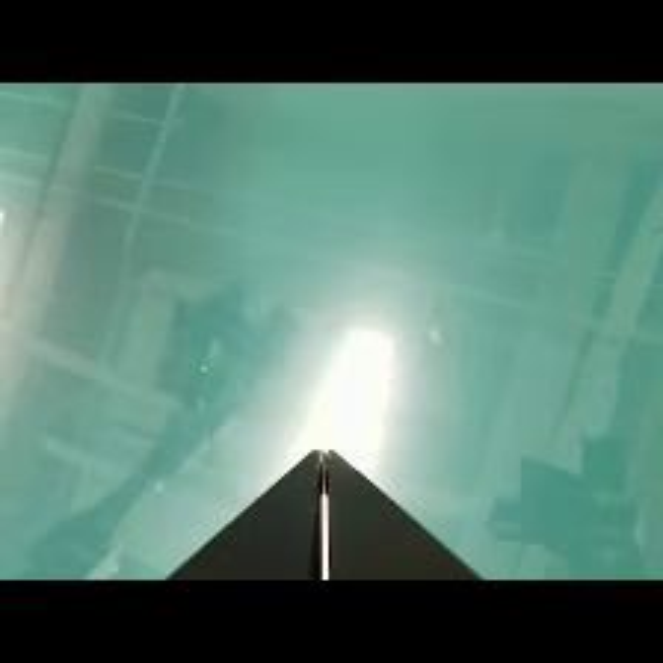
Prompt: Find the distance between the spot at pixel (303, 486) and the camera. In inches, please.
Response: About 5.6 inches from the camera.

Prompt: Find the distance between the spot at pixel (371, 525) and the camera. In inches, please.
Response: About 4.8 inches from the camera.

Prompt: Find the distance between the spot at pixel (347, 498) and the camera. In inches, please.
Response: About 5.3 inches from the camera.

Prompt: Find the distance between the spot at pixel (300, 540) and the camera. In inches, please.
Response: About 4.8 inches from the camera.

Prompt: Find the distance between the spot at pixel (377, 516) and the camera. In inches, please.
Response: About 4.9 inches from the camera.

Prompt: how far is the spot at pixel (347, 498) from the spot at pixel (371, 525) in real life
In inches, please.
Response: Roughly 0.6 inches in a straight line.

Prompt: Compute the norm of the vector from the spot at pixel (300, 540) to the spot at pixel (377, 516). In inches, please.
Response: Best guess: 0.6 inches.

